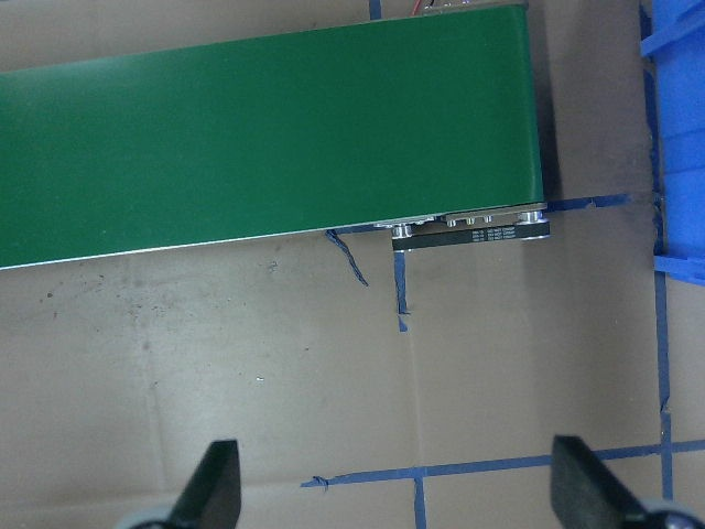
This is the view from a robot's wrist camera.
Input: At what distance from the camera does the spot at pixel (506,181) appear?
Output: 0.395 meters
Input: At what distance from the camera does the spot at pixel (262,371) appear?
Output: 0.485 meters
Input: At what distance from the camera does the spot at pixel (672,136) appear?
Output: 0.441 meters
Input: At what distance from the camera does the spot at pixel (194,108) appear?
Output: 0.395 meters
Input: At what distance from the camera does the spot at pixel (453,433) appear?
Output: 0.487 meters
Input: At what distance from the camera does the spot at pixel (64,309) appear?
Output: 0.481 meters
